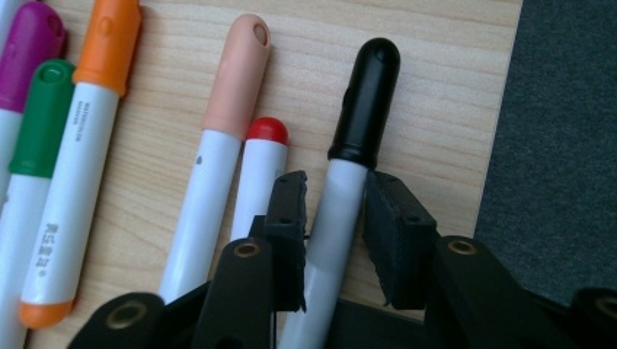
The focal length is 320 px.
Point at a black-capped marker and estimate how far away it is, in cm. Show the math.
Position in the image: (354, 149)
Edges: (323, 191), (361, 200)
Apparent size = sqrt((361 - 323)^2 + (200 - 191)^2) = 39 px
Actual size: about 1.1 cm
Distance from the camera = focal length * actual size / apparent size = 320 * 1.1 / 39 = 9.0 cm
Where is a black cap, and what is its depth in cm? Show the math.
Position in the image: (367, 98)
Edges: (351, 160), (381, 38)
Apparent size = sqrt((381 - 351)^2 + (160 - 38)^2) = 126 px
Actual size: about 3.6 cm
Distance from the camera = focal length * actual size / apparent size = 320 * 3.6 / 126 = 9.1 cm
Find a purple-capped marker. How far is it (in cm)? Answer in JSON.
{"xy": [37, 34], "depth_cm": 12.6}
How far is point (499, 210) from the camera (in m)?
0.716
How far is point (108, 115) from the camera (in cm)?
12.2
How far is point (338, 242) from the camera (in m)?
0.092
